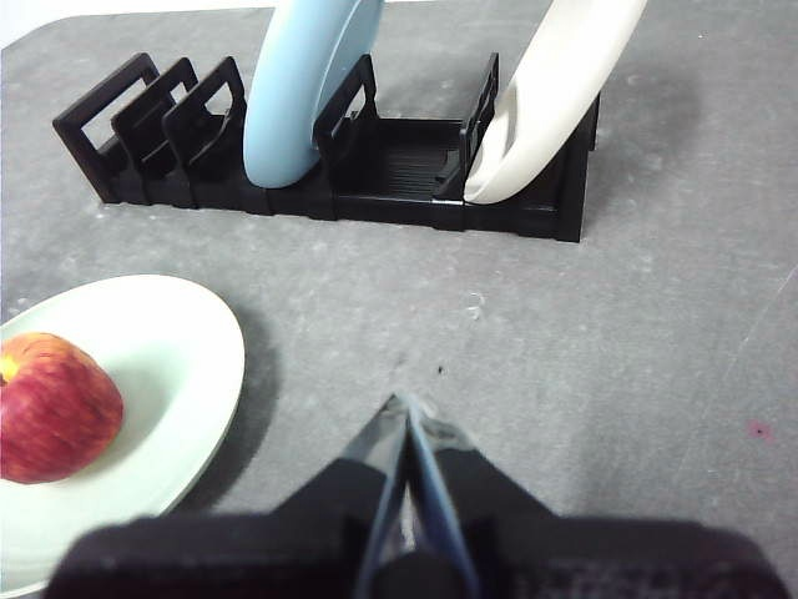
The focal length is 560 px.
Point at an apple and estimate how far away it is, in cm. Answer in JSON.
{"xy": [50, 406], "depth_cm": 26.7}
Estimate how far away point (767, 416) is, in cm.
27.1
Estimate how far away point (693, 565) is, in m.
0.053
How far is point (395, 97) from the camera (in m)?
0.540
